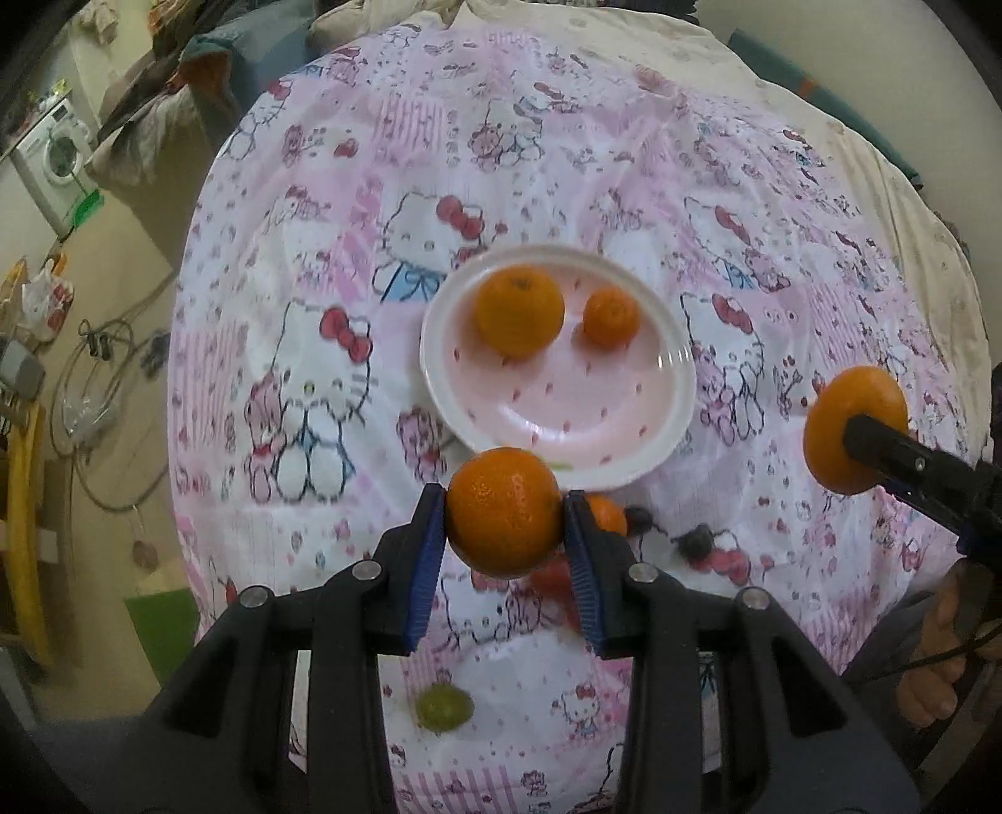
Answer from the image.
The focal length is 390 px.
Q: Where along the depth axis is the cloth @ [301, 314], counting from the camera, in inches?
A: ~9.2 inches
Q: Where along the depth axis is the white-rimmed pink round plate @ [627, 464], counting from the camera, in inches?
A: ~9.4 inches
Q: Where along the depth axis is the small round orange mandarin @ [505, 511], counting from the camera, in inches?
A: ~4.1 inches
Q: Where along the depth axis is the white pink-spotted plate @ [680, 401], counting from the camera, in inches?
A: ~10.3 inches
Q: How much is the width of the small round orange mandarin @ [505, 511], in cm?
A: ~3.4 centimetres
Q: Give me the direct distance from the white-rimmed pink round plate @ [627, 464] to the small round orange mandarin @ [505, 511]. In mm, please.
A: ~156 millimetres
